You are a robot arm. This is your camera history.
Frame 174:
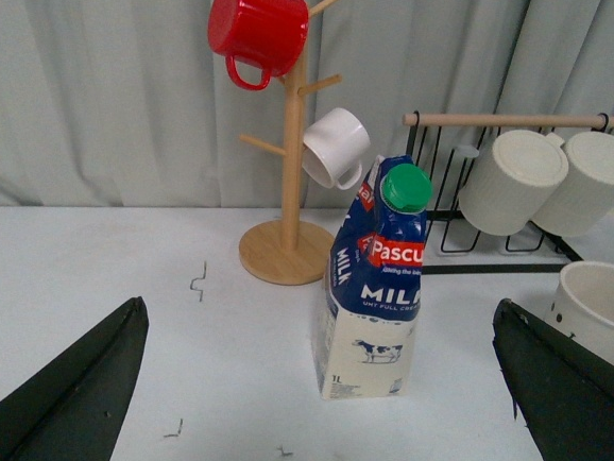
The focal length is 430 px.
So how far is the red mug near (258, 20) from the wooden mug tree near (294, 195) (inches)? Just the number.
7.7
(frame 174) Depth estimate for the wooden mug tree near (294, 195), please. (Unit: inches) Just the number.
19.1
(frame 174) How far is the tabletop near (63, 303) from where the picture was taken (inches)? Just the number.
18.1
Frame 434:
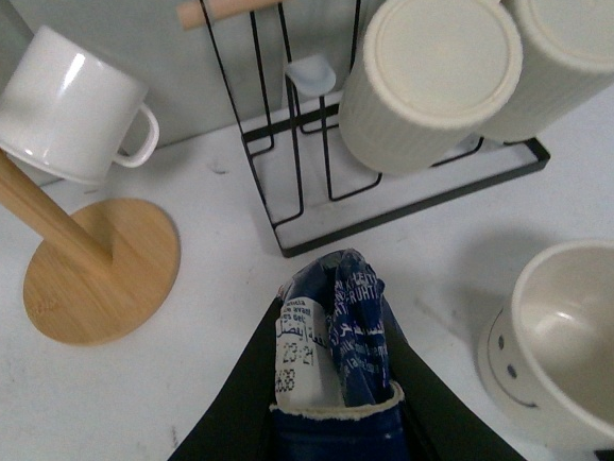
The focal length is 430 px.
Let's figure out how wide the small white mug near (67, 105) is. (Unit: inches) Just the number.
3.5
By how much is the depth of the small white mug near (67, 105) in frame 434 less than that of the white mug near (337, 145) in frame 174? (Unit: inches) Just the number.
9.5
